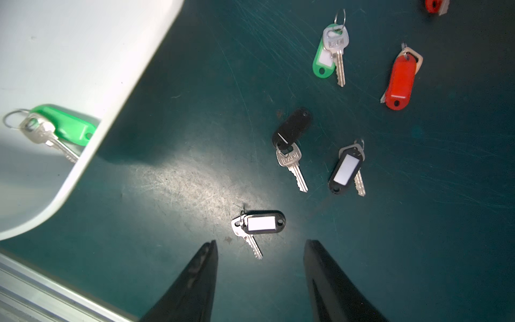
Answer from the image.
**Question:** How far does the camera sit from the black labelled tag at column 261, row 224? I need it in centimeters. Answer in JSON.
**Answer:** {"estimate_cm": 20.0}

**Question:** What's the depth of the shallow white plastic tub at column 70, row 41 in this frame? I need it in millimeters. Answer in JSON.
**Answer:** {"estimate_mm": 171}

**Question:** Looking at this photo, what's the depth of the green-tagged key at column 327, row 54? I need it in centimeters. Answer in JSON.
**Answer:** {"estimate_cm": 18.1}

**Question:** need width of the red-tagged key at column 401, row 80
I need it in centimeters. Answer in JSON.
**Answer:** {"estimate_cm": 2.3}

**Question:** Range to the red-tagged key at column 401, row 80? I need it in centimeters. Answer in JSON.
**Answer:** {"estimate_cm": 17.6}

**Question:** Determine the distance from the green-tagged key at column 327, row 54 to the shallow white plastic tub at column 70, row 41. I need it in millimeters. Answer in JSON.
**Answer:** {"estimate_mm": 249}

